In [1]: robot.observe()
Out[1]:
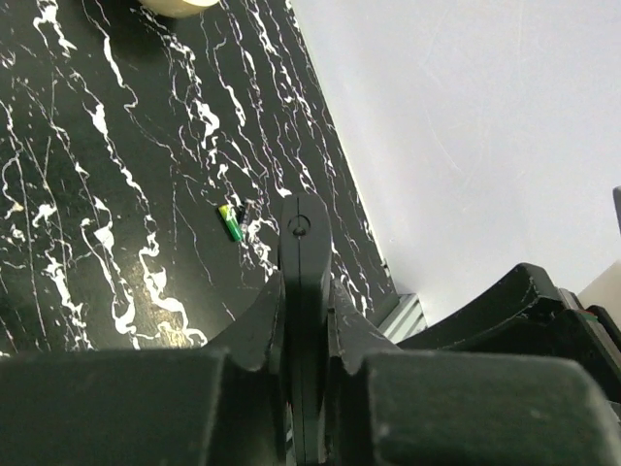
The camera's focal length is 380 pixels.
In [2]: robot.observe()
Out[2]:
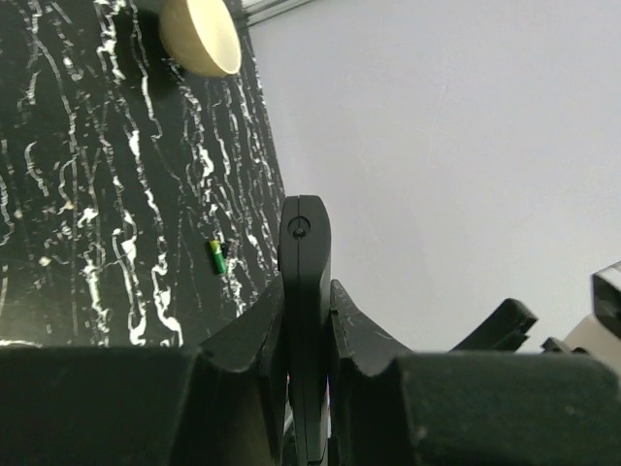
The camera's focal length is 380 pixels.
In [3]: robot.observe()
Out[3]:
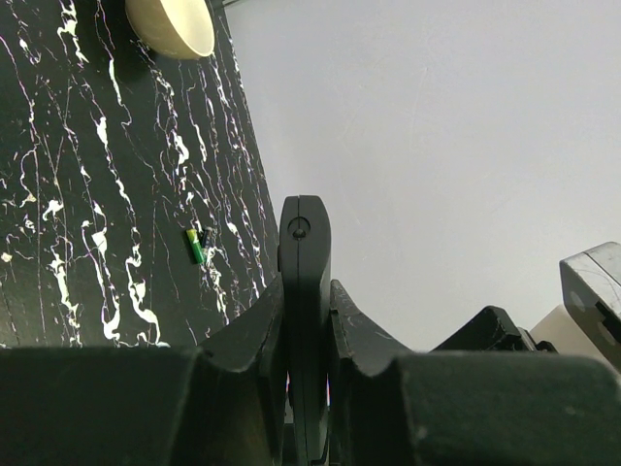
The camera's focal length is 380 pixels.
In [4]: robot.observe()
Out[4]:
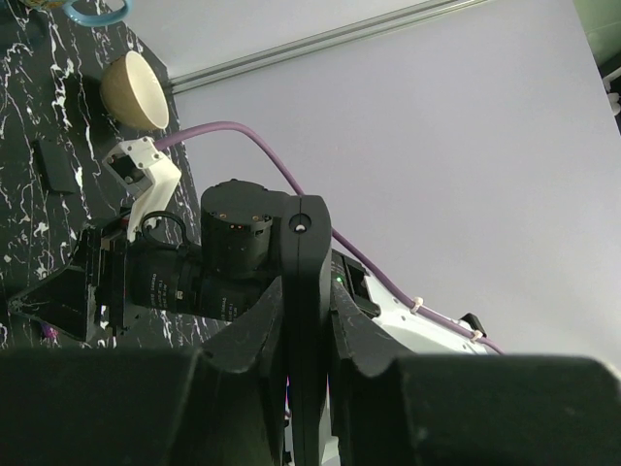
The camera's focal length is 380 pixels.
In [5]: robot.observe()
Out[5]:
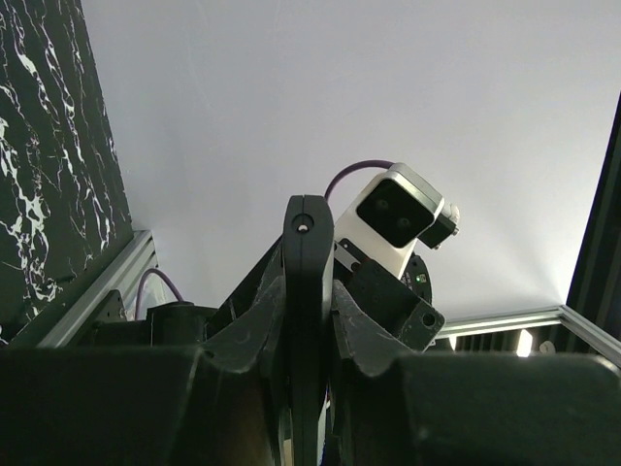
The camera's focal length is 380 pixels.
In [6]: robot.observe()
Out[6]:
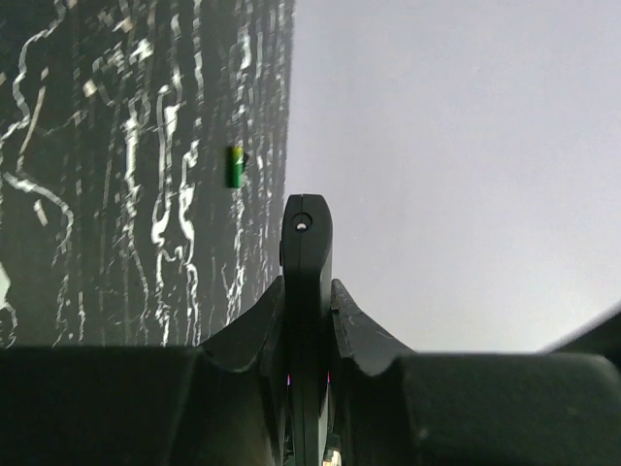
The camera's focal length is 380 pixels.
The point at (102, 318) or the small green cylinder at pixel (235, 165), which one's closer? The point at (102, 318).
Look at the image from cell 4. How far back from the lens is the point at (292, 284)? 9.4 cm.
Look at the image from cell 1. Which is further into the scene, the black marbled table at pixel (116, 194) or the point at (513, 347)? The black marbled table at pixel (116, 194).
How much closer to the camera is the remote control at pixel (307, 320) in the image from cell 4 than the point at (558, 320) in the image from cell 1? 4.2 cm.
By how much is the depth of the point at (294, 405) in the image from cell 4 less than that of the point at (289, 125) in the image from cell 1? 43.6 cm.
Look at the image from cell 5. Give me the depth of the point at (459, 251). 82.4 cm.
